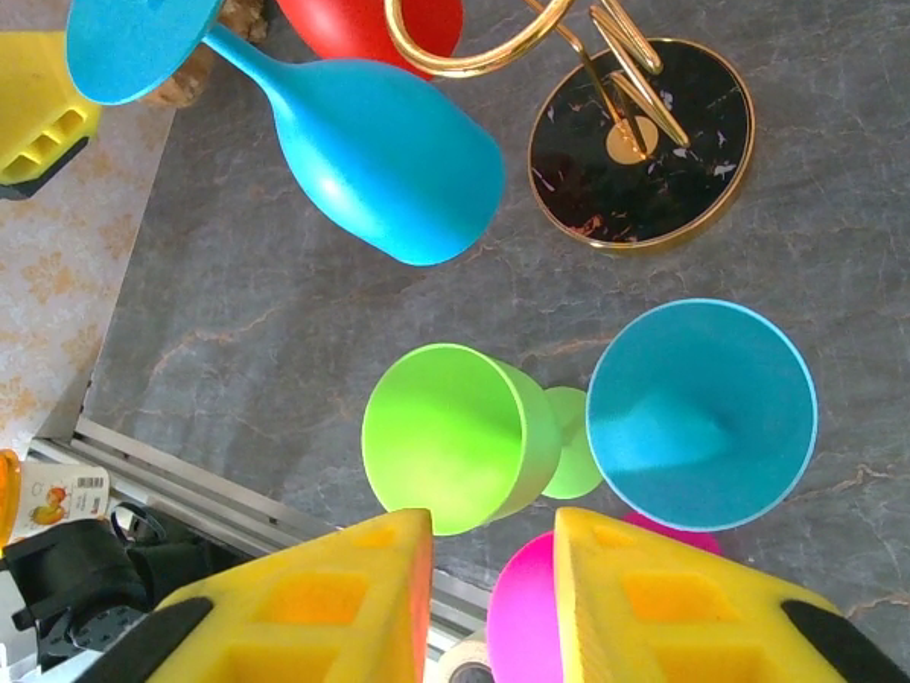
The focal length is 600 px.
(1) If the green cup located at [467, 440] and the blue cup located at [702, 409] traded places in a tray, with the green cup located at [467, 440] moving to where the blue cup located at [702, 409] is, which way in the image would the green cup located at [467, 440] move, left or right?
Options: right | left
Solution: right
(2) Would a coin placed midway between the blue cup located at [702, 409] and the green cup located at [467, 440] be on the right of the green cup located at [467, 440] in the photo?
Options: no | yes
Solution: yes
